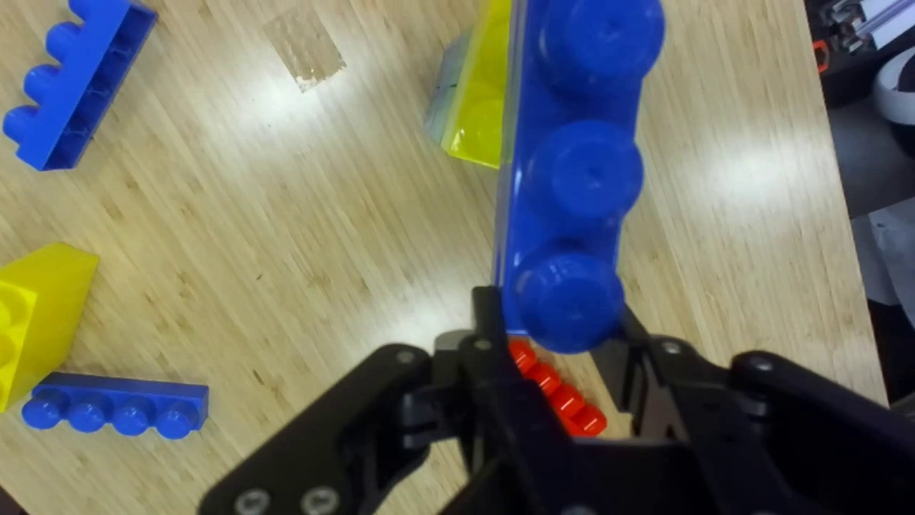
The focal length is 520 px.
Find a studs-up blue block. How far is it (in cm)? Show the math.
Pixel: (94, 401)
Edges: (113, 426), (117, 377)
Apparent size = sqrt((117 - 113)^2 + (426 - 377)^2) = 49 px
True size ≈ 4.0 cm
Distance from the camera = focal length * true size / apparent size = 520 * 4.0 / 49 = 42.4 cm
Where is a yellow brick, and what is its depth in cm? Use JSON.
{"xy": [46, 280], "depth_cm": 34.4}
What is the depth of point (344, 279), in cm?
42.5
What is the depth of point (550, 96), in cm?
13.0
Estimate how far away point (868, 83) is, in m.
0.51
